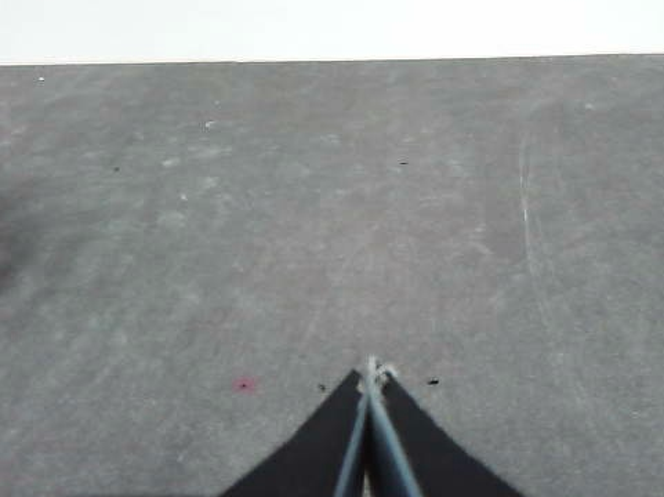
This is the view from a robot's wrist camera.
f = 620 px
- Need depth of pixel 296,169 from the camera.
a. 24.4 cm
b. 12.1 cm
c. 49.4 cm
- c
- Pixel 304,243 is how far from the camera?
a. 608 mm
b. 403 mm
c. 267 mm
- b
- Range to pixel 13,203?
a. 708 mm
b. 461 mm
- b
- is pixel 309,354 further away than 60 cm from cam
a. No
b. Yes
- a
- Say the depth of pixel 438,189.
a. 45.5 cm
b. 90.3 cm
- a
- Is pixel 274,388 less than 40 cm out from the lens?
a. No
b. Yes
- b
